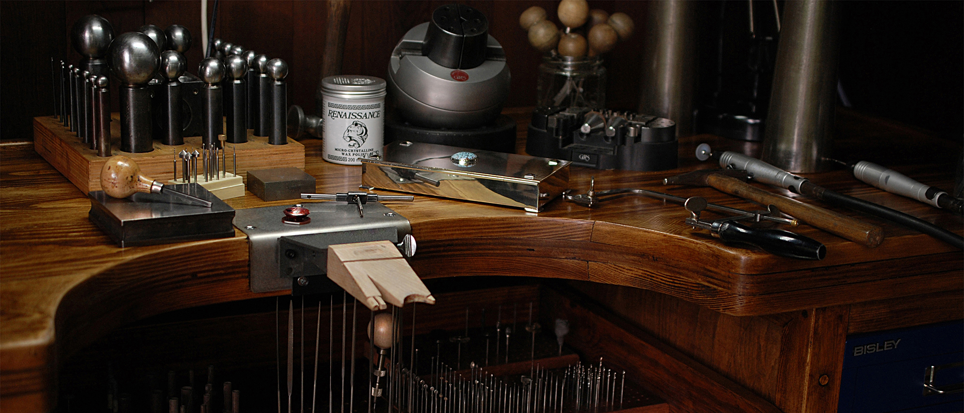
Input: Tell me how far into the scene the wooden tool block seen at 149,161 sits, measured from the camera. (Unit: centimeters)
Output: 124
